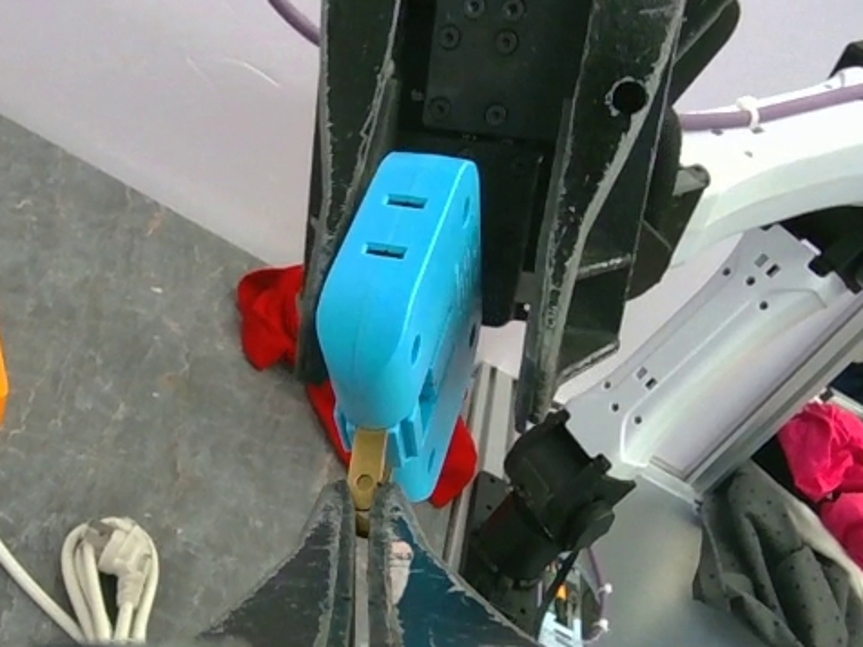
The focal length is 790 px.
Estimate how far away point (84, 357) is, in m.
0.617
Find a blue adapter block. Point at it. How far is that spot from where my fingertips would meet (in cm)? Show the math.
Where the fingertips would meet: pixel (363, 495), depth ≈ 14.9 cm
Blue adapter block: pixel (401, 303), depth ≈ 13.6 cm
Forward = object depth − fingertip depth = 13.6 − 14.9 = -1.3 cm
Right of the fingertips ≈ 0.7 cm
Down from the fingertips ≈ -3.5 cm
Distance = √(forward² + right² + down²) = √((-1.3)² + 0.7² + (-3.5)²) = 3.8 cm
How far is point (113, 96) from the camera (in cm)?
83.1
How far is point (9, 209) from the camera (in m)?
0.714
